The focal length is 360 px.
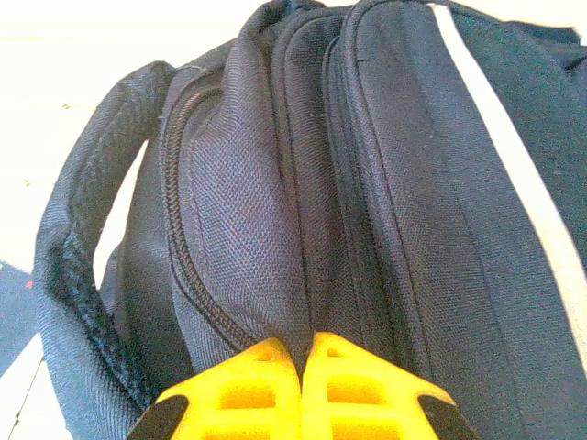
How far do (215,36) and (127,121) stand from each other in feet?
1.146

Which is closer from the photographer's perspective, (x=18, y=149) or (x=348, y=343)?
(x=348, y=343)

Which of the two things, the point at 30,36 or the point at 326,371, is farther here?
the point at 30,36

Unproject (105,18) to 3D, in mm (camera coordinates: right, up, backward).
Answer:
(-230, 251, -438)

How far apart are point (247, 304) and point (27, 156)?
419mm

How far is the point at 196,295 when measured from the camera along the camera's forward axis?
94 millimetres

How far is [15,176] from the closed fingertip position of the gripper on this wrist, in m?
0.421

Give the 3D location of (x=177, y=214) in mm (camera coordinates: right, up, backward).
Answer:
(-33, 3, -102)

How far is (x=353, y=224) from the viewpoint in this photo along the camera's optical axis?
12.4 centimetres

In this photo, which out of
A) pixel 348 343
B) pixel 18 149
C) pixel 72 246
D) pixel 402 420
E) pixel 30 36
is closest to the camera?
pixel 402 420

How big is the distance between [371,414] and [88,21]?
1.800 ft

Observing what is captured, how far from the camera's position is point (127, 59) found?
43.1cm

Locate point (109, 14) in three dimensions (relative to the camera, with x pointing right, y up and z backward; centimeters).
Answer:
(-22.1, 25.2, -43.1)

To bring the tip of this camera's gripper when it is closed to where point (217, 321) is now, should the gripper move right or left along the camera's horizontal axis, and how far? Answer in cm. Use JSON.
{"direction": "left", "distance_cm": 2.1}

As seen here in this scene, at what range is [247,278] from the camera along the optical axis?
3.50 inches

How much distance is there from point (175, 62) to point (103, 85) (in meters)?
0.089

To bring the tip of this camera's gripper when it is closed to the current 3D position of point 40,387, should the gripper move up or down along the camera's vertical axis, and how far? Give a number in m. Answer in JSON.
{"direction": "down", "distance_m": 0.096}

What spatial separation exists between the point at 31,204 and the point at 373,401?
40.7 cm

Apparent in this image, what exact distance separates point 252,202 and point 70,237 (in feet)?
0.193

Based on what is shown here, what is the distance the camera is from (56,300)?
4.00 inches

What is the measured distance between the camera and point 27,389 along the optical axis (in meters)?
0.285

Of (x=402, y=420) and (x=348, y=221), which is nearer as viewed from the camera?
(x=402, y=420)

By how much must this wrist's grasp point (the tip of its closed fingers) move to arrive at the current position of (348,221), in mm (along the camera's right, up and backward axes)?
(17, 35, -31)

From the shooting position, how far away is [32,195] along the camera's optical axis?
36.6cm

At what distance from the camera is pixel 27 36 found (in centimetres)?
47.2

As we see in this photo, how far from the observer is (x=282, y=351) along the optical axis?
8.1cm

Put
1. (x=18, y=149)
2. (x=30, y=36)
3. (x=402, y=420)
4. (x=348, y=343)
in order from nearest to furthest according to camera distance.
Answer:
(x=402, y=420) < (x=348, y=343) < (x=18, y=149) < (x=30, y=36)
